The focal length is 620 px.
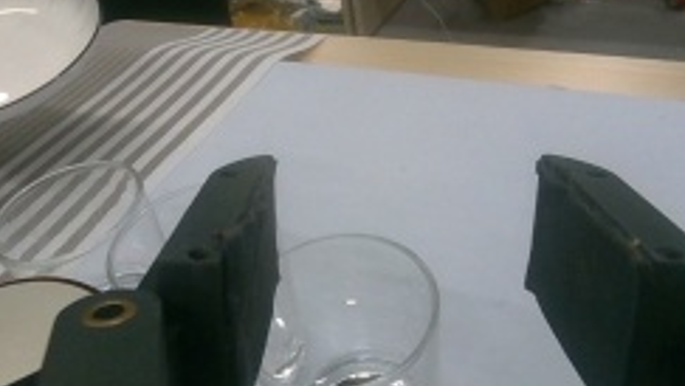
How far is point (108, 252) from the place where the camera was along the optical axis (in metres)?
0.264

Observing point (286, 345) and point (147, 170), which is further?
point (147, 170)

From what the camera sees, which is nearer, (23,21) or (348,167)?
(348,167)

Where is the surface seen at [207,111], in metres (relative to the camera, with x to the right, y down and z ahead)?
(-0.112, -0.068, 0.509)

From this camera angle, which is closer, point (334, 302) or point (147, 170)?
point (334, 302)

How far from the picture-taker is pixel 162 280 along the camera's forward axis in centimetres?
7.3

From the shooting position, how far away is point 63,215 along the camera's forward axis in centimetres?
32.5

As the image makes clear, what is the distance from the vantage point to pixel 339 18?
2.041 m

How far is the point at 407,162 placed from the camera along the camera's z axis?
417 millimetres

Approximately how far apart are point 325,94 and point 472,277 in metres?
0.228

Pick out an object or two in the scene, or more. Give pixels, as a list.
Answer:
- glasses (356,364)

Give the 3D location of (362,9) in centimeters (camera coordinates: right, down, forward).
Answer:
(6.5, -59.7, 196.7)

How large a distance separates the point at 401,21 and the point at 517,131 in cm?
179.4

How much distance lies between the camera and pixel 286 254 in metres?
0.247

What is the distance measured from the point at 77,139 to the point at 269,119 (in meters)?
0.163

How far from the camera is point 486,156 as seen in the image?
0.409m

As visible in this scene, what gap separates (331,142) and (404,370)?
0.267 meters

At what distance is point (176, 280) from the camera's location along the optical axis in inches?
2.88
